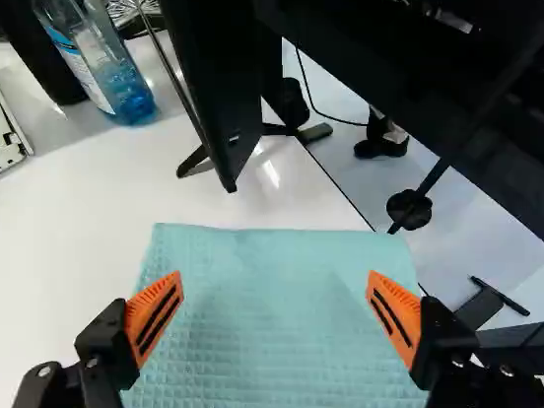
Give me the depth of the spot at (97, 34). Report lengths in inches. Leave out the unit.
10.1
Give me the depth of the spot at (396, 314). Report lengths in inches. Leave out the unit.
5.2
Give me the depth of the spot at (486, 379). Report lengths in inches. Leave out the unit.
3.7
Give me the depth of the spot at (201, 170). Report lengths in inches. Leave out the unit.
11.3
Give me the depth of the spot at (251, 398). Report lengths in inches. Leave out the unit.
6.2
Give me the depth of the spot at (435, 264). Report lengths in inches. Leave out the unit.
39.3
